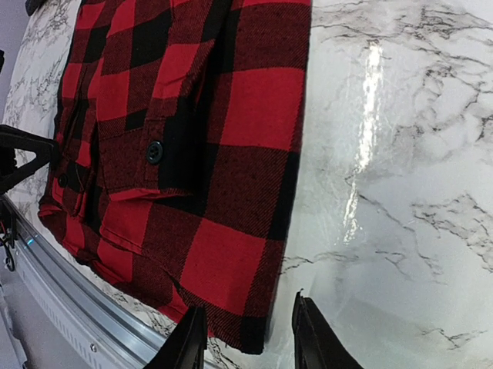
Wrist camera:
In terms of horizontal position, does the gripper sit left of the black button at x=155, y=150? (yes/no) no
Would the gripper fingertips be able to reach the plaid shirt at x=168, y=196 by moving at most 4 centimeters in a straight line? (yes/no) no
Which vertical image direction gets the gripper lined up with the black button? up
